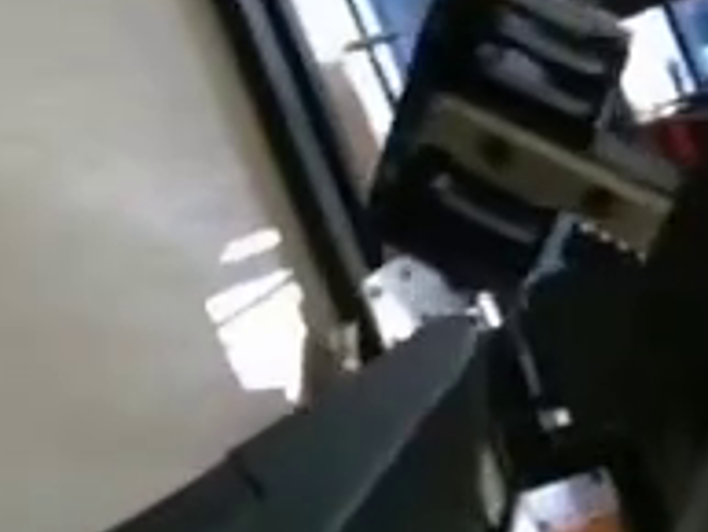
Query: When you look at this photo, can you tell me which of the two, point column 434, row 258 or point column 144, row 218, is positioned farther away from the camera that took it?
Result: point column 144, row 218
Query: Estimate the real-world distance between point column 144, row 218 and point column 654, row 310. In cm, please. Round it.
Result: 37
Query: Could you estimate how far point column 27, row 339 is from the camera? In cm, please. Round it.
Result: 44
